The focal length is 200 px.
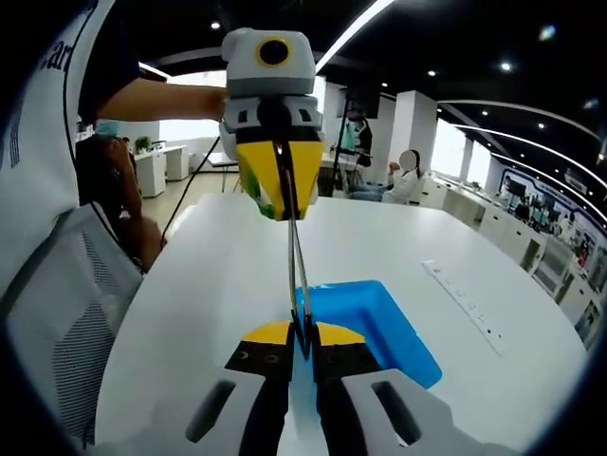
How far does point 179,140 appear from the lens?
3.477 m

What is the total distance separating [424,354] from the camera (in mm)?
159

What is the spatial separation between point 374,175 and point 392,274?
4362mm

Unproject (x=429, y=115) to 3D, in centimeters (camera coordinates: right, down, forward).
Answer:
(264.6, -250.1, 313.7)

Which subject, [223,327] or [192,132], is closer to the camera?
[223,327]

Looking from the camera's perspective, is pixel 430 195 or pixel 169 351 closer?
pixel 169 351

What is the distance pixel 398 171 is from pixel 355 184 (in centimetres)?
56.2

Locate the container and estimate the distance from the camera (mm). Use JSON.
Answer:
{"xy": [380, 323], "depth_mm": 242}

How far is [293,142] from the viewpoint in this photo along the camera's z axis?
11.3cm

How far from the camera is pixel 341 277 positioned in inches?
13.66

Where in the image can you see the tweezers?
(291, 248)

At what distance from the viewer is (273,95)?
14.7 centimetres

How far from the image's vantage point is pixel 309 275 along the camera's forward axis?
34.4 cm

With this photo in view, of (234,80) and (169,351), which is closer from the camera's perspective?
(234,80)

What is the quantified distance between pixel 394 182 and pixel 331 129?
7.812 feet

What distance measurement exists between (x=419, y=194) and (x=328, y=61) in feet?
9.951

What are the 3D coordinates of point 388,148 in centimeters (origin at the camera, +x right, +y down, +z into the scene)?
(191.5, -193.3, 405.6)

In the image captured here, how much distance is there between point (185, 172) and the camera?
3.564 meters

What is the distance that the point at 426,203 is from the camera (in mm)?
2934
